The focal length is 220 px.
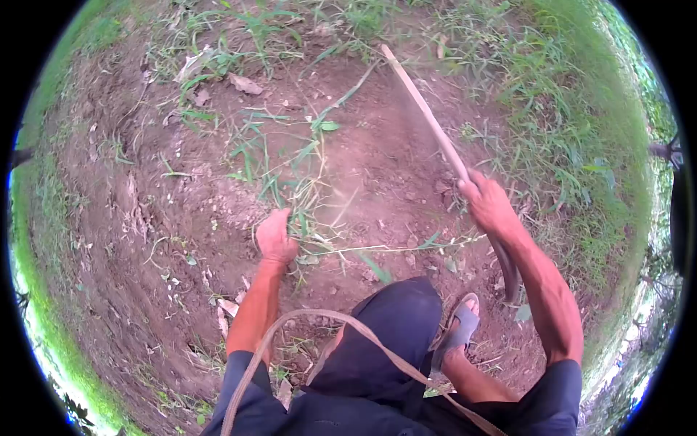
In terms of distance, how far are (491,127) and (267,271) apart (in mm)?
707

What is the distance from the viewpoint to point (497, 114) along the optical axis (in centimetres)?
52.0

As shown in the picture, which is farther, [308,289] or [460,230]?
[460,230]

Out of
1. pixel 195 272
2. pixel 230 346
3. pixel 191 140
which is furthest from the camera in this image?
pixel 195 272

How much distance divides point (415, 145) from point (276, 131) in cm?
34.1

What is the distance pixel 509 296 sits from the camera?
30.2cm

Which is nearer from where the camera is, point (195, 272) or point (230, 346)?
point (230, 346)

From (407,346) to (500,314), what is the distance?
0.603 m

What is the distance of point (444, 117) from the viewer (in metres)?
0.495

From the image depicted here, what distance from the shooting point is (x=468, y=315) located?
53.9 cm

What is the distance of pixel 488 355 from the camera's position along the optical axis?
2.047ft

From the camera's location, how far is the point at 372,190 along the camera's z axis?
51.3 cm

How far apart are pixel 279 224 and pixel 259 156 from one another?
18.4cm

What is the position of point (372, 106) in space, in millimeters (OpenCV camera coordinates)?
(58, -271, 483)

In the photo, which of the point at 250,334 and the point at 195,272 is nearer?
the point at 250,334

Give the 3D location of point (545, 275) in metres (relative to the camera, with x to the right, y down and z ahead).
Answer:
(0.277, 0.078, 0.214)

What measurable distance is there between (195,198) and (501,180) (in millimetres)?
850

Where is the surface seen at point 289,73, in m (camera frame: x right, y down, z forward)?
(-0.149, -0.370, 0.462)

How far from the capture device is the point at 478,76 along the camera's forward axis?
485 millimetres

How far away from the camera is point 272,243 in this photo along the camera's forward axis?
45.2 cm

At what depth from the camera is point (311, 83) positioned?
474 millimetres

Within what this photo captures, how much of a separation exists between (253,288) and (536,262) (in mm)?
483

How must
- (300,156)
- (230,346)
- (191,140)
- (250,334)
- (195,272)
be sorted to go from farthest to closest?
(195,272)
(191,140)
(300,156)
(250,334)
(230,346)
